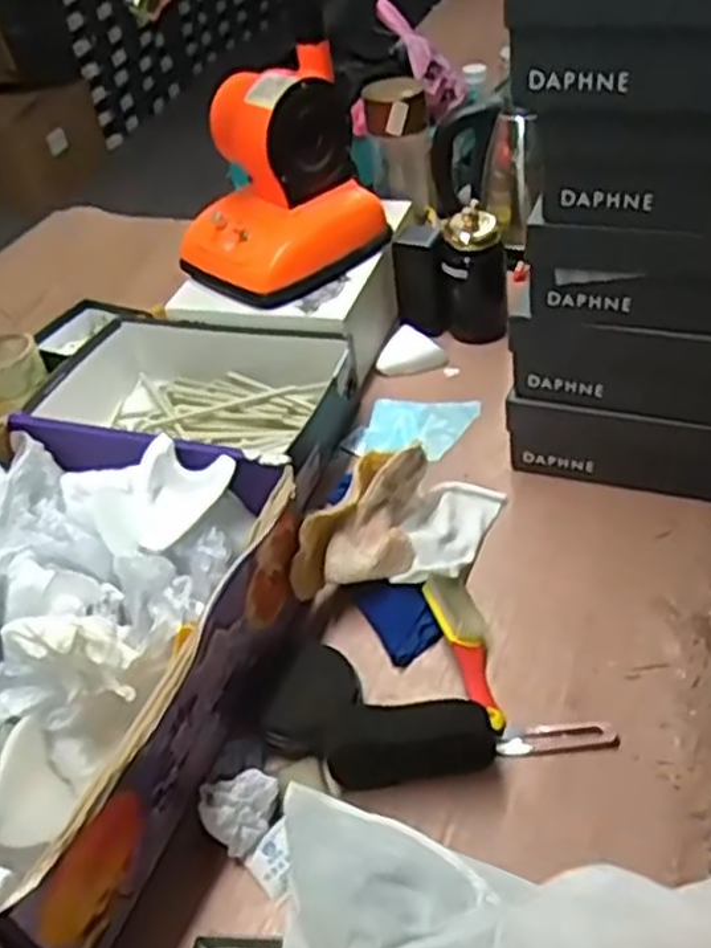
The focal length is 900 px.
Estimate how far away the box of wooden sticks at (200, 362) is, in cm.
101.5
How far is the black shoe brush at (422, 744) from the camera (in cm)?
69.5
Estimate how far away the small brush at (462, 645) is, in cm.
77.7
